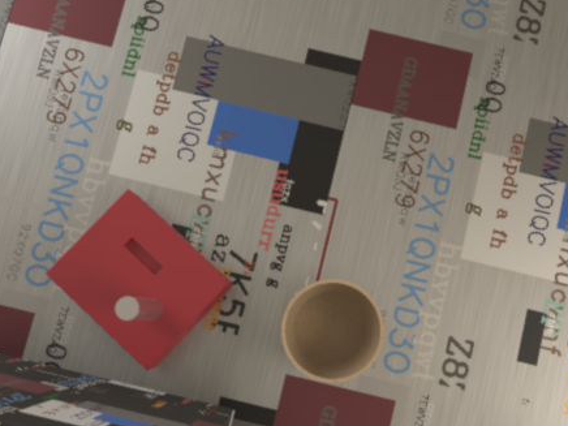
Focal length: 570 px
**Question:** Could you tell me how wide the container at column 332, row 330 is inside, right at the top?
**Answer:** 4.4 centimetres

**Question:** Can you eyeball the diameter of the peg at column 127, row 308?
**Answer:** 1.0 centimetres

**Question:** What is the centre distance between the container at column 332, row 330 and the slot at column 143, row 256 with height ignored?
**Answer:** 10.0 centimetres

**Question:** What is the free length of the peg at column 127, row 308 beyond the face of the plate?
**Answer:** 4.0 centimetres

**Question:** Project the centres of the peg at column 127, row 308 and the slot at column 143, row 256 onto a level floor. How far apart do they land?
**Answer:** 2.7 centimetres

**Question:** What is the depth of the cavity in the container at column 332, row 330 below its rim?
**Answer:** 3.7 centimetres

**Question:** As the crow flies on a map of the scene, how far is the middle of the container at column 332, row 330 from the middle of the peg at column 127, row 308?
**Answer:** 8.8 centimetres

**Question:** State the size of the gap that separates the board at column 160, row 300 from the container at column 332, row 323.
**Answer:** 3.3 centimetres

